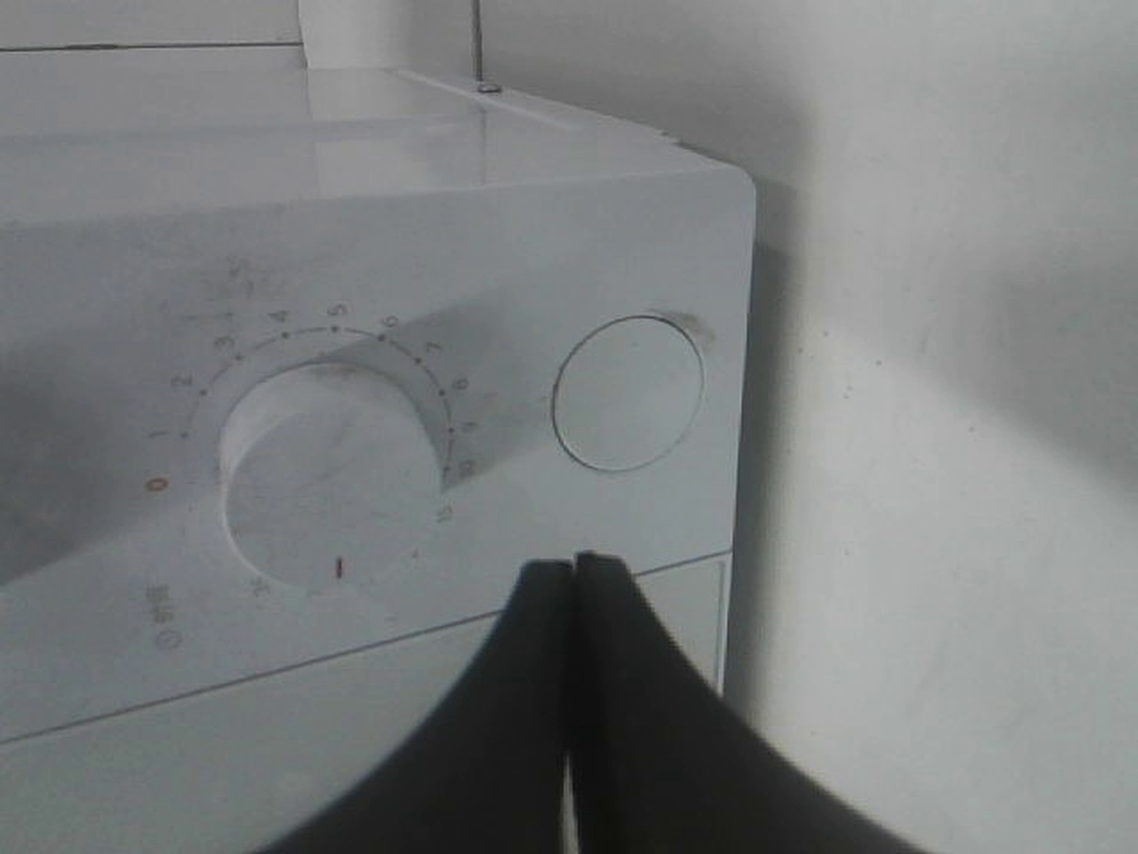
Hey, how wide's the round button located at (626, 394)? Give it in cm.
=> 3.4 cm
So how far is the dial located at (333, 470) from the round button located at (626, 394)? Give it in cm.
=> 6.5 cm
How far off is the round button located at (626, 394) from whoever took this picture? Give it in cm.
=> 18.5 cm
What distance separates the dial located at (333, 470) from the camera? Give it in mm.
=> 148 mm
